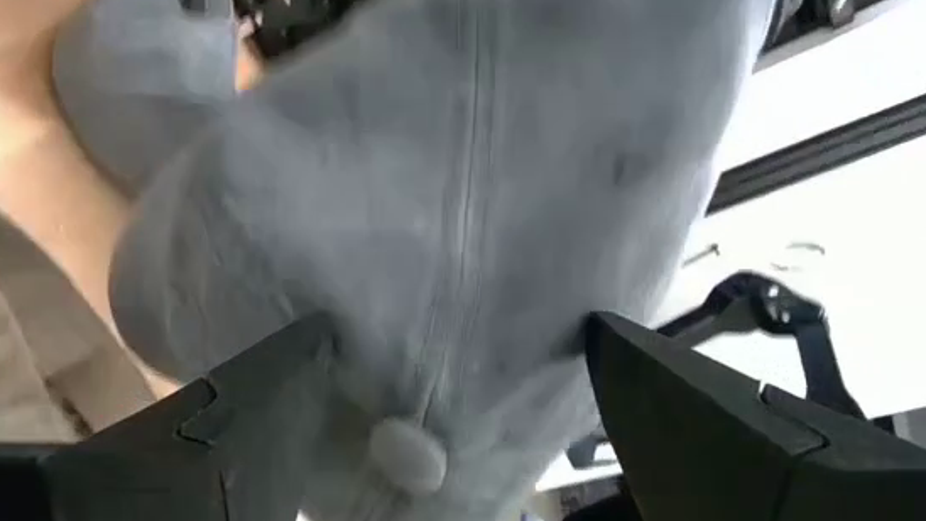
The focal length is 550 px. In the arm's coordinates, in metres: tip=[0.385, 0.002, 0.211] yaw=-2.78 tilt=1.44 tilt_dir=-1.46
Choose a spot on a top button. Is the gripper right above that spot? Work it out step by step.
Top button: pixel (404, 452)
Spot straight below the gripper: (442, 332)
Error right in the picture ≈ 0.011 m, after correcting for the viewing angle (in raw pixels, the point is left of the landing spot)
Error up in the picture ≈ -0.015 m
Picture right, in the arm's axes = (cos(yaw), sin(yaw)) = (cos(-2.78), sin(-2.78)) = (-0.935, -0.354)
Picture up, in the arm's axes = (-sin(yaw), cos(yaw)) = (0.354, -0.935)
Move = error right · picture right + error up · picture up = 0.011 · (-0.935, -0.354) + (-0.015) · (0.354, -0.935) = (-0.016, 0.010) m
Goal = tip + move = (0.385, 0.002) + (-0.016, 0.010) = (0.369, 0.012) m
Distance to move = √((-0.016)² + 0.010²) = 0.019 m
Lined up (within 0.02 m)? 0.019 < 0.02, so yes
